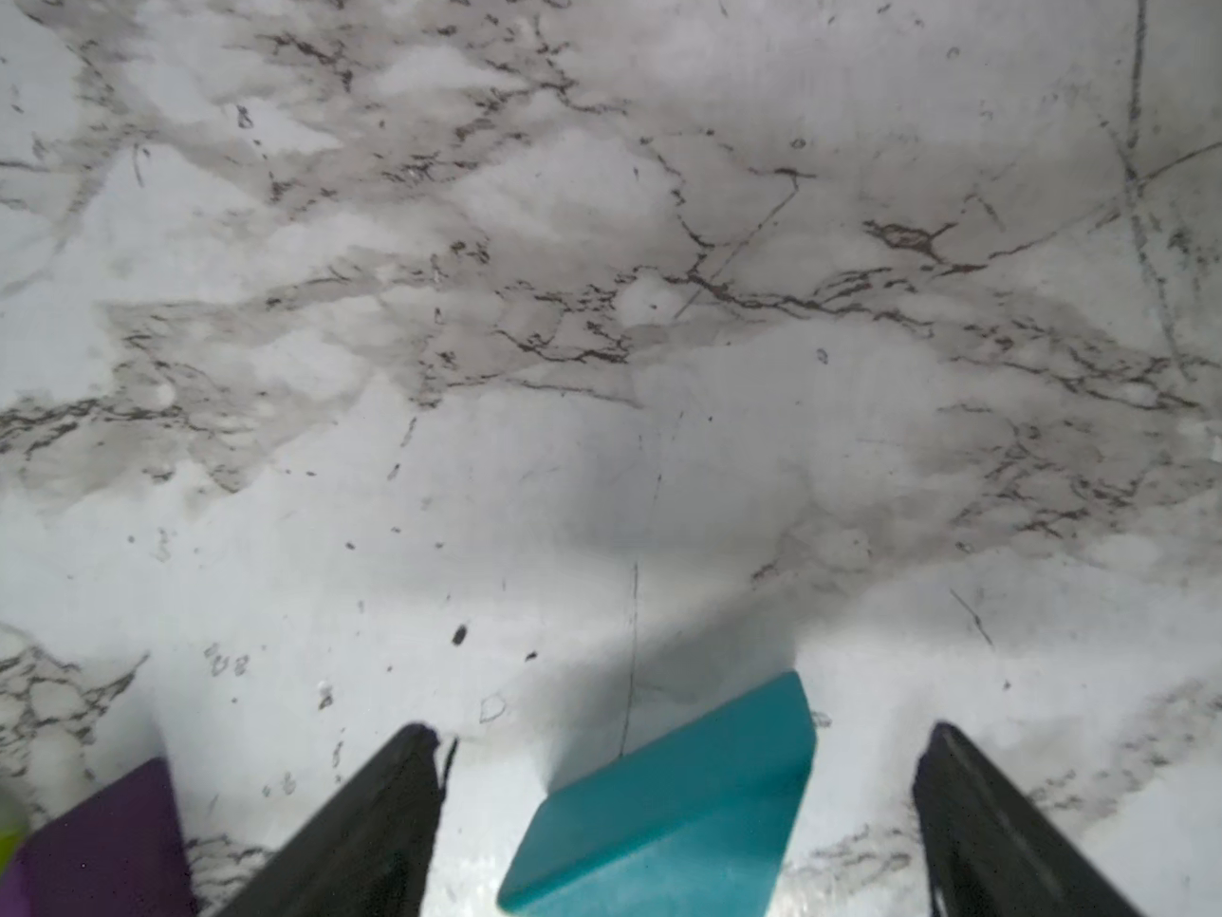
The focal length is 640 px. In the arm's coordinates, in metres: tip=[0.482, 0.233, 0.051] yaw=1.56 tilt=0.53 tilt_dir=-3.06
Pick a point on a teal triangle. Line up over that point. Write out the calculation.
Teal triangle: at (644, 869)
Going straight down, the gripper lands at: (699, 692)
Gap right in the picture ≈ -0.008 m
Gap up in the picture ≈ -0.018 m
Picture right, in the arm's axes = (cos(yaw), sin(yaw)) = (cos(1.56), sin(1.56)) = (0.011, 1.000)
Picture up, in the arm's axes = (-sin(yaw), cos(yaw)) = (-1.000, 0.011)
Move = gap right · picture right + gap up · picture up = -0.008 · (0.011, 1.000) + (-0.018) · (-1.000, 0.011) = (0.018, -0.008) m
Target = tip + move = (0.482, 0.233) + (0.018, -0.008) = (0.500, 0.225) m
Length of the move = √(0.018² + (-0.008)²) = 0.01970 m
Lined up to begin with (within 0.02 m)? 0.01970 < 0.02, so yes
